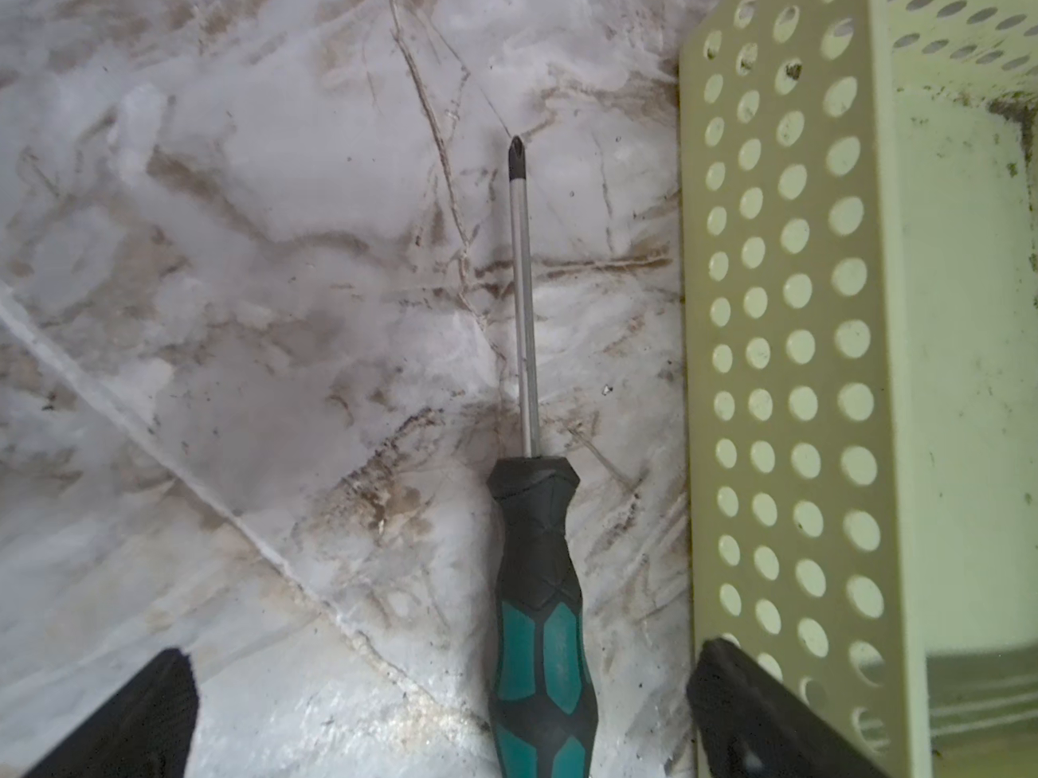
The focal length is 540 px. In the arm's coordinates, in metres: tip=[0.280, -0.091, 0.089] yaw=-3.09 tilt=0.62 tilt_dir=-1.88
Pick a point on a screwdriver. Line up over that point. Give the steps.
Screwdriver: pixel (545, 693)
Going straight down, the gripper lands at: (376, 569)
Offset right in the image ~ 0.045 m
Offset up in the image ~ -0.028 m
Image right, in the arm's axes = (cos(yaw), sin(yaw)) = (cos(-3.09), sin(-3.09)) = (-0.999, -0.052)
Image up, in the arm's axes = (-sin(yaw), cos(yaw)) = (0.052, -0.999)
Move = offset right * image right + offset up * image up = 0.045 * (-0.999, -0.052) + (-0.028) * (0.052, -0.999) = (-0.046, 0.026) m
Goal = tip + move = (0.280, -0.091) + (-0.046, 0.026) = (0.234, -0.065) m
Distance to move = sqrt((-0.046)**2 + 0.026**2) = 0.053 m
Lined up before moving (within 0.02 m)? 0.053 >= 0.02, so no
